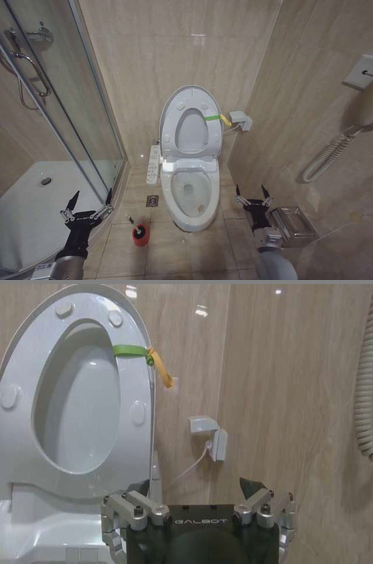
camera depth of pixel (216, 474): 76.2 cm
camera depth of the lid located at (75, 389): 51.6 cm
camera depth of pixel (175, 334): 77.8 cm
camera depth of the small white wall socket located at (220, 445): 72.2 cm
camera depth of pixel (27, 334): 45.6 cm
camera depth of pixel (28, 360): 44.6 cm
